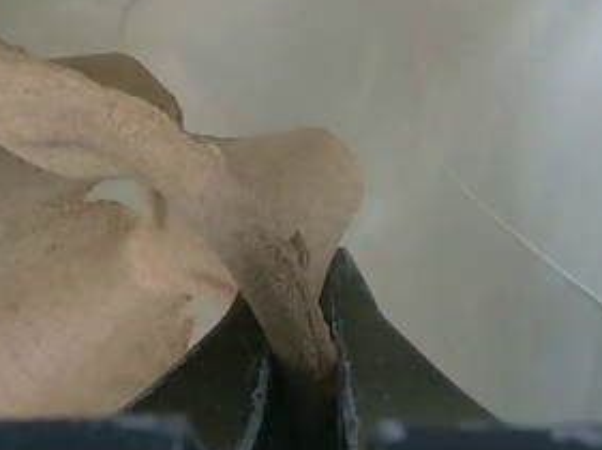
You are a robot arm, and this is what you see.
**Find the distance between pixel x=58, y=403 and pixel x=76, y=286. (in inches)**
approximately 0.9 inches

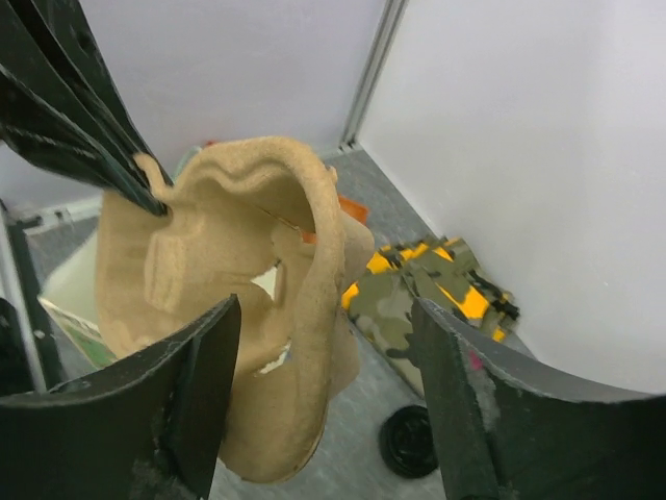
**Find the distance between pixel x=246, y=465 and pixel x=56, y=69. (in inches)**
approximately 7.2 inches

